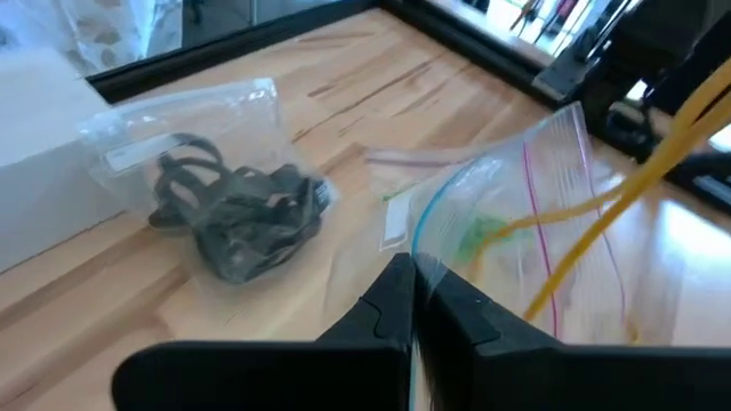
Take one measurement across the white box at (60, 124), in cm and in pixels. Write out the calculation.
True size ≈ 13.0 cm
Opposite edges: (60, 56), (60, 241)
Size in pixels = 241 - 56 = 185 px
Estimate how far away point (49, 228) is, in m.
0.247
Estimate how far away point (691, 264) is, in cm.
39.6
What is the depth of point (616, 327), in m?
0.325
